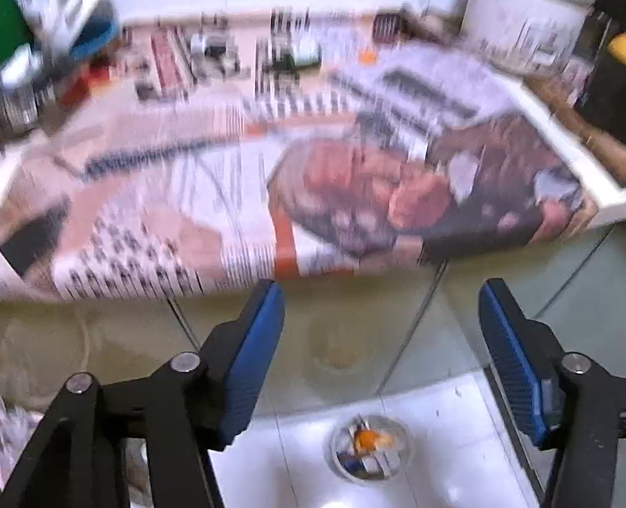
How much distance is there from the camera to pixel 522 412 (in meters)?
0.071

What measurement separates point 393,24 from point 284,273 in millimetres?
626

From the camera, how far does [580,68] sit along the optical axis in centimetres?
55.7

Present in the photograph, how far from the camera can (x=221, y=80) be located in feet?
1.779

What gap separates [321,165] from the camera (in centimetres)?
43.2

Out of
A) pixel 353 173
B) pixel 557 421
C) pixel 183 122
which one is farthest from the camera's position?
pixel 183 122

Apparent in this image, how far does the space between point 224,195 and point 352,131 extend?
0.187 metres

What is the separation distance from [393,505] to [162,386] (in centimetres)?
99.5

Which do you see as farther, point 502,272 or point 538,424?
point 502,272

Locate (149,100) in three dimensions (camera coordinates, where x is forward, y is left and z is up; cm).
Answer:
(50.5, 24.9, 21.0)

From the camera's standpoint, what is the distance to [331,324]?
536 mm

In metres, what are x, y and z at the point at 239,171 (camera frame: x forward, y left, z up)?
(0.421, 0.083, 0.089)

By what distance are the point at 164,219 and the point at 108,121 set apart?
0.223 metres

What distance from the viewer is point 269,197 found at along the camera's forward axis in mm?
398

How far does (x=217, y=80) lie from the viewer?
21.32 inches

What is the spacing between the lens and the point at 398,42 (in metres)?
0.670

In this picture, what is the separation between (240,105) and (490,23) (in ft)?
1.553

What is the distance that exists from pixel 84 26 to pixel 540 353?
0.831m

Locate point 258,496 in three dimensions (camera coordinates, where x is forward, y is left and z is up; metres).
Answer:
(0.842, 0.163, -0.617)

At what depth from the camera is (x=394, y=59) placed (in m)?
0.620

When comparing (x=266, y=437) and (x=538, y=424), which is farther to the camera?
(x=266, y=437)

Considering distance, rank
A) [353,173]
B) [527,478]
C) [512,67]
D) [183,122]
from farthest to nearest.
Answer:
1. [527,478]
2. [512,67]
3. [183,122]
4. [353,173]

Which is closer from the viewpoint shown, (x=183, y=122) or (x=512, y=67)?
(x=183, y=122)
